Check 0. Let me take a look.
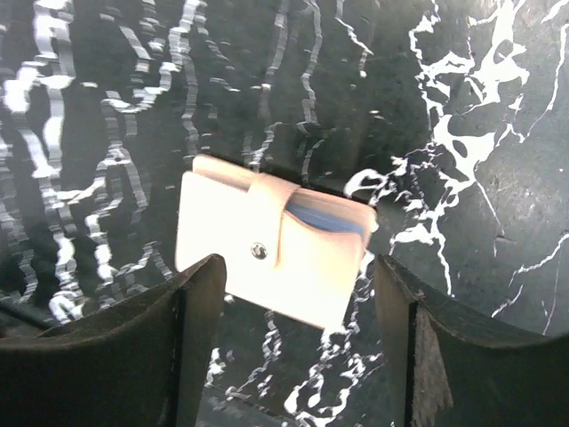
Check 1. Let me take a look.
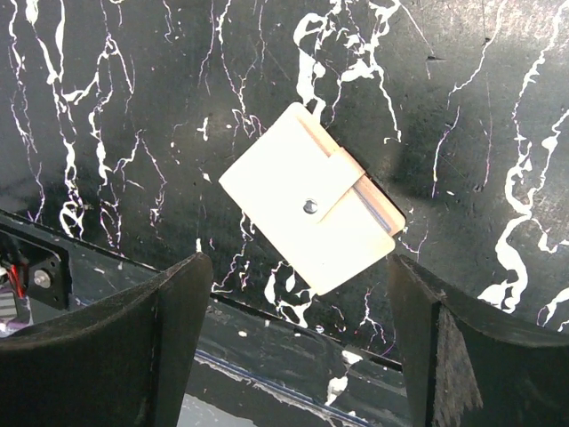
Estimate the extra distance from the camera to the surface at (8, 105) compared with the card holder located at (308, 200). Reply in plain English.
Roughly 106 millimeters.
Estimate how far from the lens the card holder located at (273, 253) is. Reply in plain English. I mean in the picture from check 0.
It's about 202 millimeters away.
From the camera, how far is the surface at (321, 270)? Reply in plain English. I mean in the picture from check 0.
Around 199 millimeters.
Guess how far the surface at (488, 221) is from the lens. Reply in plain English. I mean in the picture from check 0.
Estimated at 181 millimeters.
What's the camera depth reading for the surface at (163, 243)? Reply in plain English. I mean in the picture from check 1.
326 millimeters or so.
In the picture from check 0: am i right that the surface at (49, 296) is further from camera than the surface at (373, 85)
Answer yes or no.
Yes
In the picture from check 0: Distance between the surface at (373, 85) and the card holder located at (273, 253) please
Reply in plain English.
96 millimeters
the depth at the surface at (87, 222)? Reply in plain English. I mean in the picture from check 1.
That's 353 millimeters.
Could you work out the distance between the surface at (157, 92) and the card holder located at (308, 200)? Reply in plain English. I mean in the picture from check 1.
That's roughly 137 millimeters.
